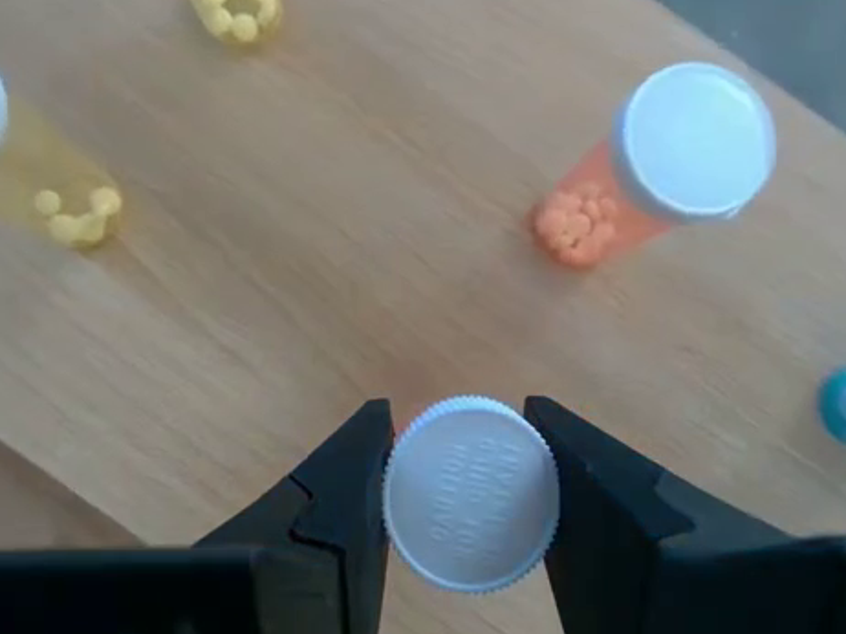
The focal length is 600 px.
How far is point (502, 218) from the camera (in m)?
0.16
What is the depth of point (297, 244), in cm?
15.3
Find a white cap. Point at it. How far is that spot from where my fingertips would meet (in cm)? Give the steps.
Where the fingertips would meet: pixel (465, 423), depth ~ 10.9 cm
White cap: pixel (471, 479), depth ~ 8.6 cm
Forward = object depth - fingertip depth = 8.6 - 10.9 = -2.3 cm
Right of the fingertips ~ -0.1 cm
Down from the fingertips ~ 0.4 cm
Distance = sqrt(forward**2 + right**2 + down**2) = sqrt((-2.3)**2 + (-0.1)**2 + 0.4**2) = 2.3 cm
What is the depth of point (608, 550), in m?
0.07
